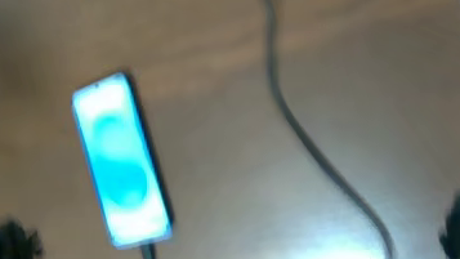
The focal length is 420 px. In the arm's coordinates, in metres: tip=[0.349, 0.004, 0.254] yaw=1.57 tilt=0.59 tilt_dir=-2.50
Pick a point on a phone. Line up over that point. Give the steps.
Phone: at (134, 201)
Spot straight below the gripper: (344, 142)
Error right in the picture: about -0.197 m
Error up in the picture: about -0.065 m
Picture right, in the arm's axes = (cos(yaw), sin(yaw)) = (cos(1.57), sin(1.57)) = (0.001, 1.000)
Picture up, in the arm's axes = (-sin(yaw), cos(yaw)) = (-1.000, 0.001)
Move = error right * picture right + error up * picture up = -0.197 * (0.001, 1.000) + (-0.065) * (-1.000, 0.001) = (0.065, -0.197) m
Goal = tip + move = (0.349, 0.004) + (0.065, -0.197) = (0.414, -0.193) m
Distance to move = sqrt(0.065^2 + (-0.197)^2) = 0.207 m
Lined up before moving (within 0.02 m)? 0.207 >= 0.02, so no
